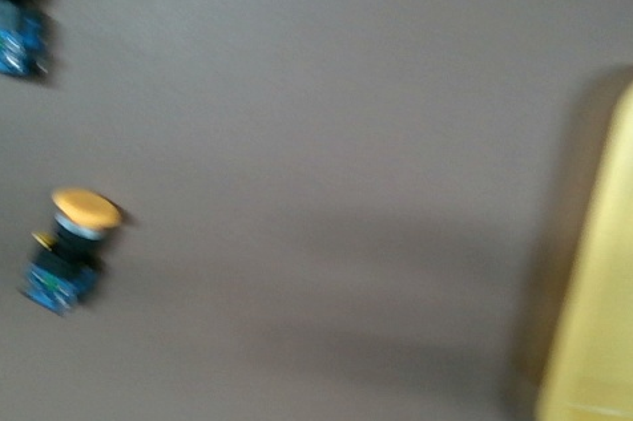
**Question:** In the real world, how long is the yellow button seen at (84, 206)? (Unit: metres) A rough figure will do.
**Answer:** 0.04 m

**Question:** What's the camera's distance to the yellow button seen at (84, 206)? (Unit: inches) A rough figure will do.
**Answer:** 13 in

